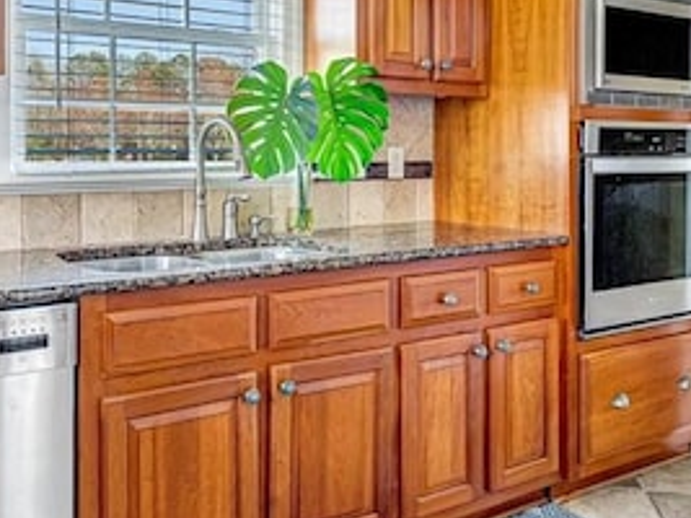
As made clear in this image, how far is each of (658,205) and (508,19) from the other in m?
0.84

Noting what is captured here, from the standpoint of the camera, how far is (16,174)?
2398 mm

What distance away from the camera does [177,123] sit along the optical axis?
2.74 meters

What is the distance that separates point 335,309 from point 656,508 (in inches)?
57.4

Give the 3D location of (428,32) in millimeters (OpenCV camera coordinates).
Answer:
(279, -778, 2944)

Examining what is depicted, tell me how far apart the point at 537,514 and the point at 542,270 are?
798 millimetres

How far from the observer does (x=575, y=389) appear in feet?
9.62

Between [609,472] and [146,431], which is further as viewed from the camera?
[609,472]

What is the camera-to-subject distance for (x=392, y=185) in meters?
3.26

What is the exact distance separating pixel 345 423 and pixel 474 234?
90 cm

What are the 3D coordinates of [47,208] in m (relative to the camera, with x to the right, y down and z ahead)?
(-0.86, -0.15, 2.46)

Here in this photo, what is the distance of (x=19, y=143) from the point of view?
7.93 feet

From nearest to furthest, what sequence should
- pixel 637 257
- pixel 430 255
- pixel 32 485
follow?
pixel 32 485 → pixel 430 255 → pixel 637 257

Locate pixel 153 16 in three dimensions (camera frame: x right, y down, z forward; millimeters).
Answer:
(-603, -761, 2653)

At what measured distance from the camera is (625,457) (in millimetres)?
3133

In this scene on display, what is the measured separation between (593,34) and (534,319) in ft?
3.14

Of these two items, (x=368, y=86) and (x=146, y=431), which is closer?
(x=146, y=431)

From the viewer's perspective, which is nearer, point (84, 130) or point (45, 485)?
point (45, 485)

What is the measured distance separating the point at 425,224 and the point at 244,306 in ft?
4.25

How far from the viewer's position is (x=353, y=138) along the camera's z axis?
106 inches

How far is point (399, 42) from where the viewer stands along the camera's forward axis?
2873 mm

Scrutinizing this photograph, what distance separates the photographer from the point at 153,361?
6.51 feet

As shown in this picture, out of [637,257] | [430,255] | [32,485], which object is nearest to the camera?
[32,485]
